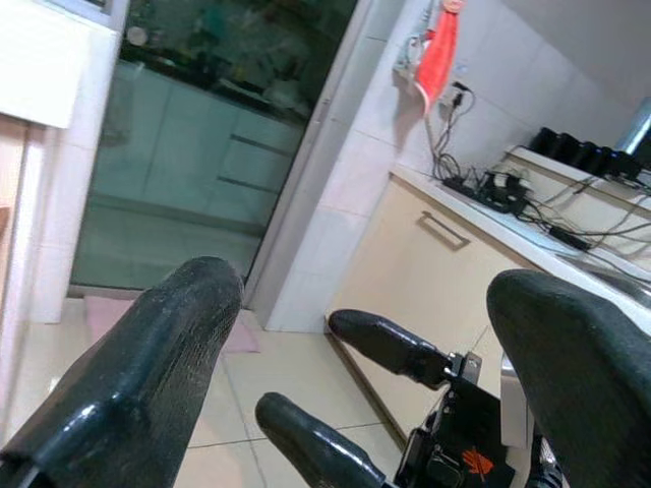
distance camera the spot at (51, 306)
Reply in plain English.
Around 43.0 inches.
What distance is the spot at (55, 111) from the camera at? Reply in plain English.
Roughly 19.7 inches from the viewpoint.
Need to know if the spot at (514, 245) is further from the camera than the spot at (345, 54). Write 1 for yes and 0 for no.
0
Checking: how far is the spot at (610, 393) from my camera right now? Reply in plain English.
2.5 inches from the camera.
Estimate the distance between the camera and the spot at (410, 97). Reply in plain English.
Maybe 49.4 inches.
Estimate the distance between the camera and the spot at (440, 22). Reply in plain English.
Its depth is about 45.4 inches.
